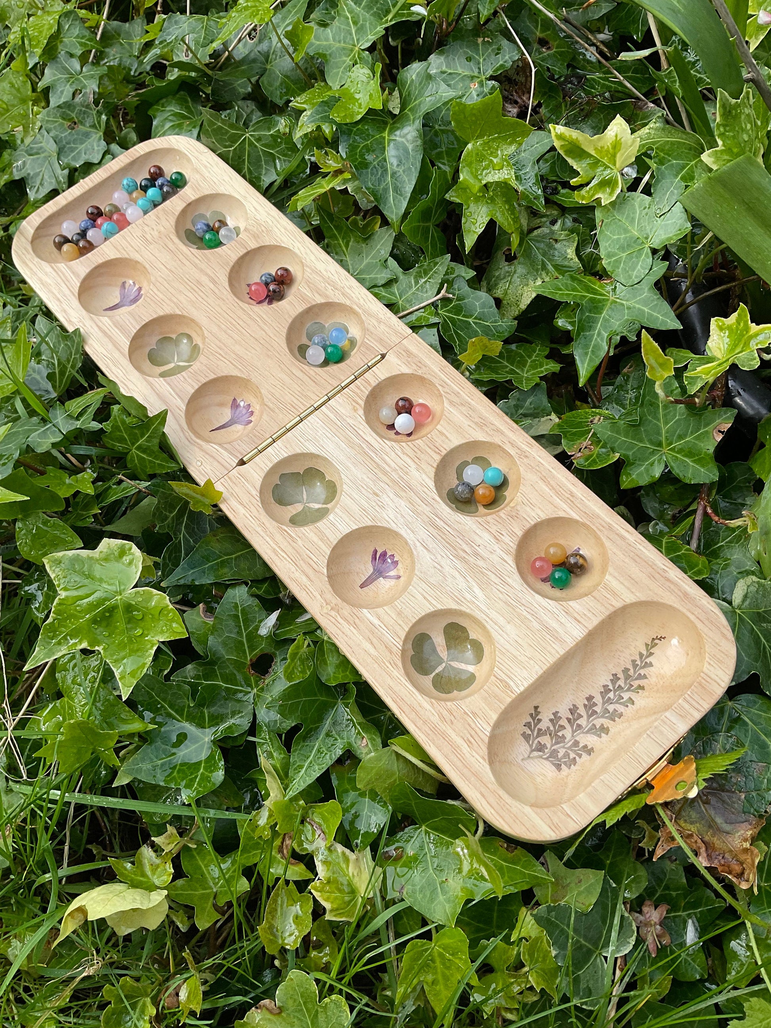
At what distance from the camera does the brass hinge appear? 59.3 centimetres.
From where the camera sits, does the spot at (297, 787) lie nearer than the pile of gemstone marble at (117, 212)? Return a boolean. True
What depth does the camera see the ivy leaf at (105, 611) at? 54.1 centimetres.
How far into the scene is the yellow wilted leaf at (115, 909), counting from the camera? 51.8 centimetres.
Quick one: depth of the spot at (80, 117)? 73.3 centimetres.
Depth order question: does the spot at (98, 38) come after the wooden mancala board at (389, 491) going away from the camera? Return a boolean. True
